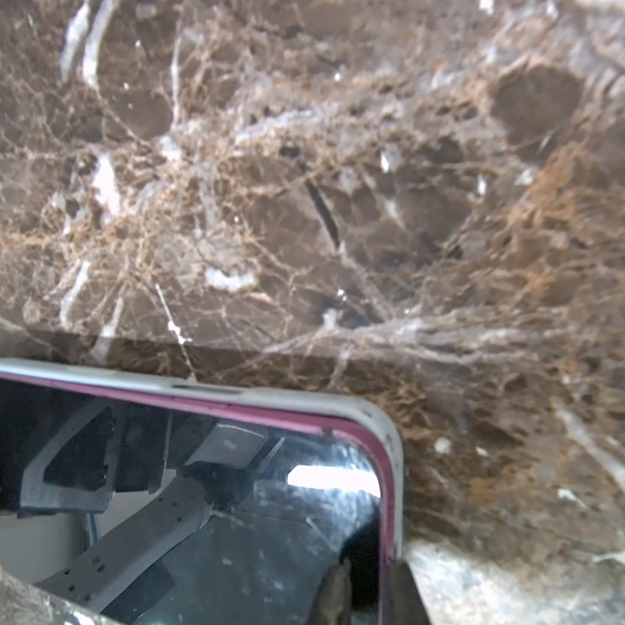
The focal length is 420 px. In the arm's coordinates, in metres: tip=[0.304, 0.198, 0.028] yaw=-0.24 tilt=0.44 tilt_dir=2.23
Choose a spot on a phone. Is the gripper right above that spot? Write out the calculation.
Phone: pixel (186, 499)
Where the gripper would land: (365, 582)
Offset right in the picture ~ -0.053 m
Offset up in the picture ~ 0.008 m
Picture right, in the arm's axes = (cos(yaw), sin(yaw)) = (cos(-0.24), sin(-0.24)) = (0.971, -0.238)
Picture up, in the arm's axes = (-sin(yaw), cos(yaw)) = (0.238, 0.971)
Move = offset right * picture right + offset up * picture up = -0.053 * (0.971, -0.238) + 0.008 * (0.238, 0.971) = (-0.050, 0.020) m
Target = tip + move = (0.304, 0.198) + (-0.050, 0.020) = (0.254, 0.218) m
Distance to move = sqrt((-0.050)**2 + 0.020**2) = 0.054 m
Lined up (within 0.02 m)? 0.054 >= 0.02, so no
